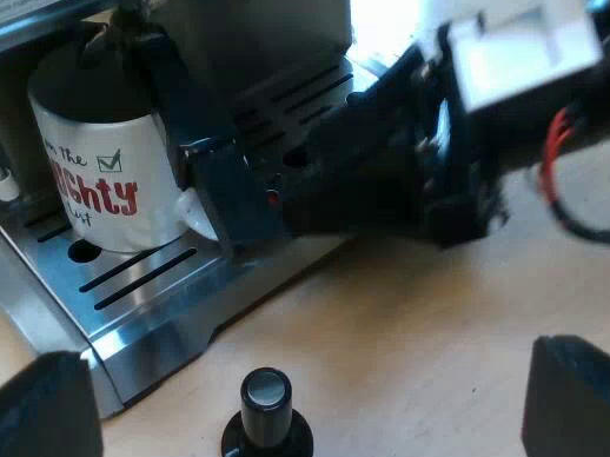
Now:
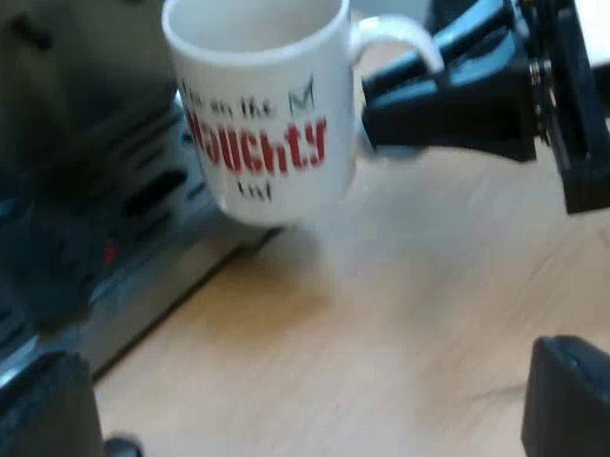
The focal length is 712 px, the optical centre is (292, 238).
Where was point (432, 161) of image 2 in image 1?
[604, 151]
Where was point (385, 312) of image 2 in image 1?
[535, 299]
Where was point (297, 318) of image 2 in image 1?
[442, 290]
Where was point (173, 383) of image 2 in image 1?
[314, 333]
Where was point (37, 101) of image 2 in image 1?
[221, 46]
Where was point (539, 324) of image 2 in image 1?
out of view
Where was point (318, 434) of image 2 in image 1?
[452, 406]
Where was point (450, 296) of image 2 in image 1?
[608, 292]
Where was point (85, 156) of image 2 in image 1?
[256, 104]
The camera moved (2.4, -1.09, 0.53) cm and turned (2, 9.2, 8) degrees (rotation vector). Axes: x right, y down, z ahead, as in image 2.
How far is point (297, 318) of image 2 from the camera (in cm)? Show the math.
In image 1: (442, 290)
Lens distortion: small
Corrected for the turn = (442, 290) rotated by (-2, -9.2, -8) degrees = (333, 301)
Disparity in x = 333 - 297 = 36 px
Pixels from centre = 333 - 292 = 41 px
Depth = (focal length * move right - pixels from centre * move ahead) / disparity = (712 * 2.4 - 41 * 0.53) / 36 = (1708.8 - 21.73) / 36 = 1687.07 / 36 = 46.9 cm
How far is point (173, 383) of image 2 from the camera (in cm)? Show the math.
In image 1: (314, 333)
Lens distortion: small
Corrected for the turn = (314, 333) rotated by (-2, -9.2, -8) degrees = (214, 363)
Disparity in x = 214 - 173 = 41 px
Pixels from centre = 214 - 292 = -78 px
Depth = (focal length * move right - pixels from centre * move ahead) / disparity = (712 * 2.4 - (-78) * 0.53) / 41 = (1708.8 - (-41.34)) / 41 = 1750.14 / 41 = 42.7 cm
